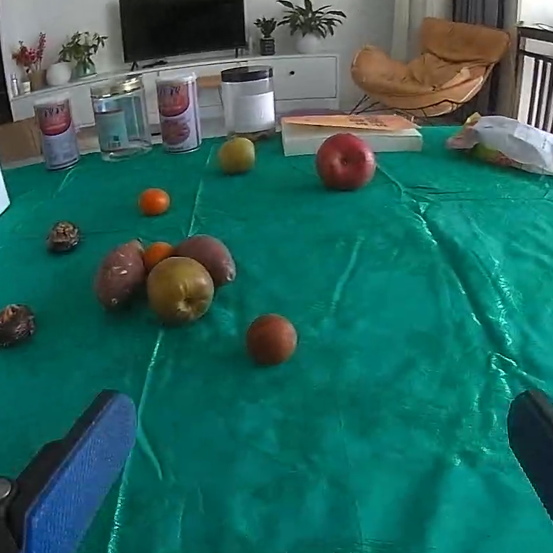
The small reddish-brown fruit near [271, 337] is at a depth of 10.6 in.
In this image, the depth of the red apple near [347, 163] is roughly 19.1 in.
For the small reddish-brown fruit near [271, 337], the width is 1.3 in.
